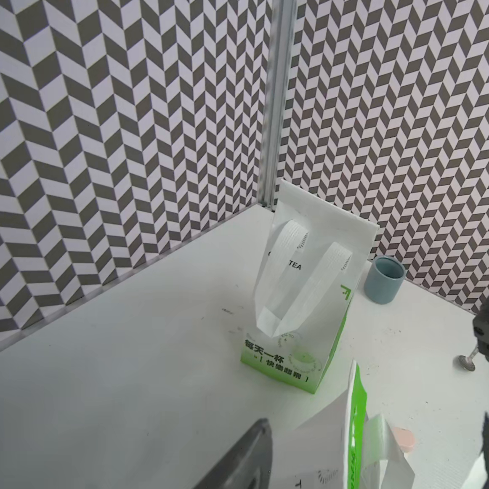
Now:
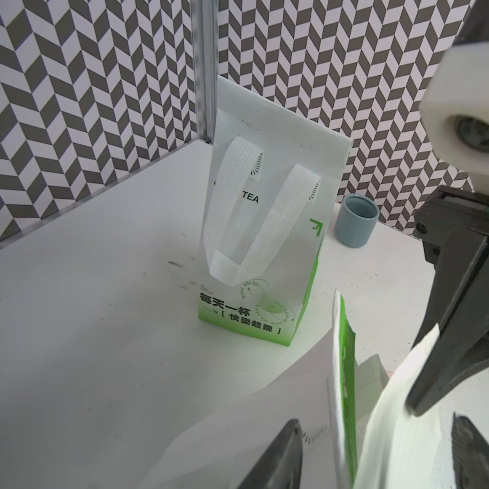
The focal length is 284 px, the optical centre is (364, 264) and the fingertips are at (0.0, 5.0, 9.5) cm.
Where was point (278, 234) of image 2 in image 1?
[314, 296]
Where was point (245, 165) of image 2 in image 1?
[294, 241]
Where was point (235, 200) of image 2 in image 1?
[283, 268]
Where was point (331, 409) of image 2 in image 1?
[341, 456]
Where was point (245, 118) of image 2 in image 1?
[297, 208]
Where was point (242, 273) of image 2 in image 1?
[282, 326]
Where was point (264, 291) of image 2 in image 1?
[298, 342]
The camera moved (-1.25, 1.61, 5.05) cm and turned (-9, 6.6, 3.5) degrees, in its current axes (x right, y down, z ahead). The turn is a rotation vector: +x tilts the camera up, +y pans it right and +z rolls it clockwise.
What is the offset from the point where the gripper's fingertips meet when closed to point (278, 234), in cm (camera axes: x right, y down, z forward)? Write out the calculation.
Same point in image 1: (314, 296)
Lens distortion: small, but non-square pixels can throw off triangulation
Estimated depth ≈ 27.7 cm
Right of the camera ≈ -8.5 cm
Down from the camera ≈ -2.7 cm
Offset = (right, down, depth) - fingertips = (-8.5, -2.7, 27.7) - (0.0, 5.0, 9.5) = (-8.5, -7.7, 18.2) cm
Would closing now pinch that exact spot? no
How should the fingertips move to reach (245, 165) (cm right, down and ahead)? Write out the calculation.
Same point in image 1: (294, 241)
Lens distortion: small, but non-square pixels can throw off triangulation
Estimated depth ≈ 25.6 cm
Right of the camera ≈ -10.9 cm
Down from the camera ≈ -8.4 cm
Offset = (right, down, depth) - fingertips = (-10.9, -8.4, 25.6) - (0.0, 5.0, 9.5) = (-10.9, -13.4, 16.1) cm
Would closing now pinch that exact spot? no
